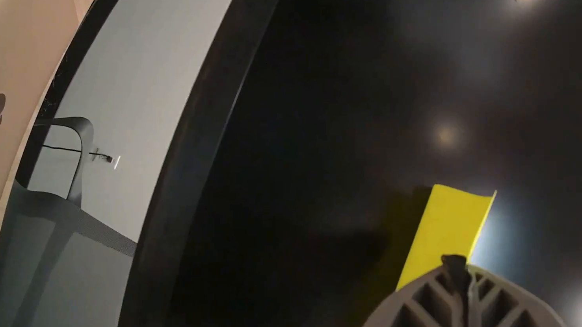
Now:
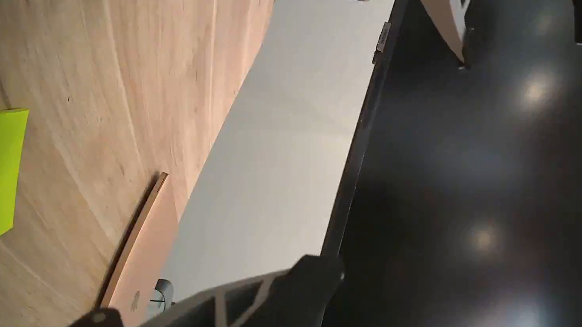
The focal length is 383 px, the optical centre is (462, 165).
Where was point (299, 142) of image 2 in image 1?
out of view
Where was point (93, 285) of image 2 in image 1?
out of view
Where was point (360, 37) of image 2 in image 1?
out of view
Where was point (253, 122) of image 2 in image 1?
out of view
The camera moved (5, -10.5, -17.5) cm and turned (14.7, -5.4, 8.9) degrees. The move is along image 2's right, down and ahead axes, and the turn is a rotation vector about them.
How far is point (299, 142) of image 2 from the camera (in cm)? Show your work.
Match in image 1: out of view, so can't triangulate
Estimated depth ≈ 275.2 cm
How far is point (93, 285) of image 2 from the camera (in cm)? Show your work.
Match in image 1: out of view, so can't triangulate
Estimated depth ≈ 32.8 cm
